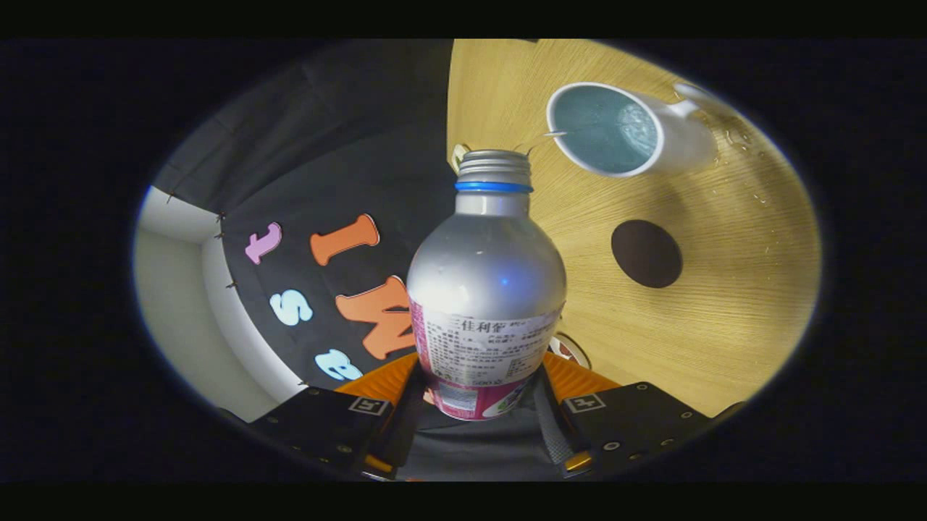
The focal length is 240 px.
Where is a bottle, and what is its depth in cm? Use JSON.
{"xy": [487, 273], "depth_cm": 7.6}
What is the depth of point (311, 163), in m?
0.547
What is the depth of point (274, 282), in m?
0.606
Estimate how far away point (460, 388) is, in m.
0.102
